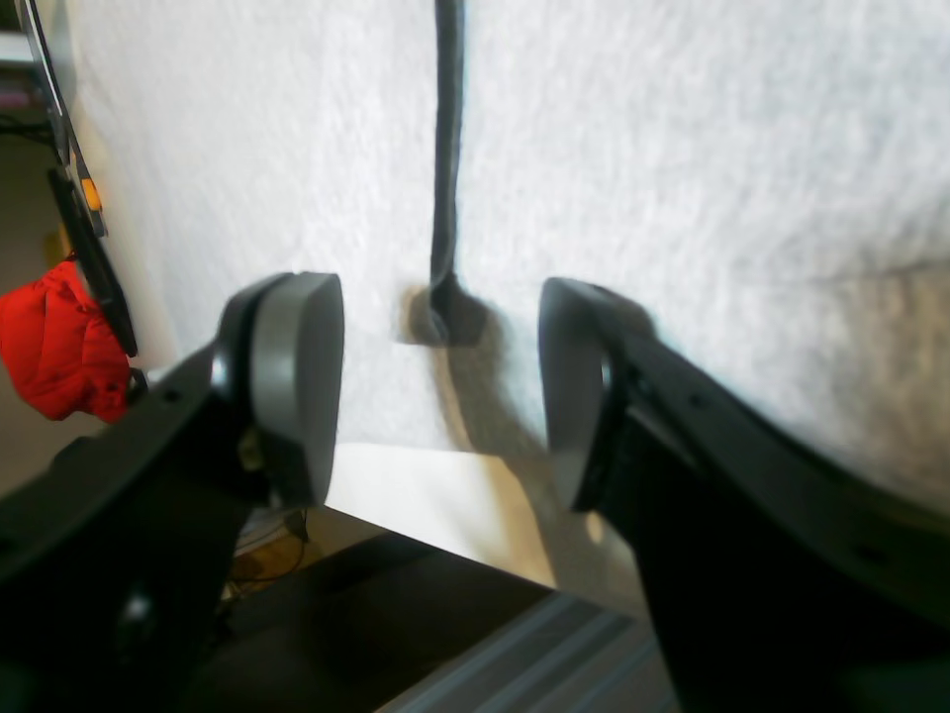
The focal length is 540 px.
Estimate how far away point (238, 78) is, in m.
0.224
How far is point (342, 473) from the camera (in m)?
0.248
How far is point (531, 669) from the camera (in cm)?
25.9
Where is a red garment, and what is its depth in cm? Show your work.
Pixel: (57, 342)
Edges: (24, 285), (94, 415)
Apparent size = sqrt((94 - 24)^2 + (415 - 285)^2) = 148 px
Physical size ≈ 50.3 cm
Depth = focal length * physical size / apparent size = 540 * 50.3 / 148 = 183.5 cm
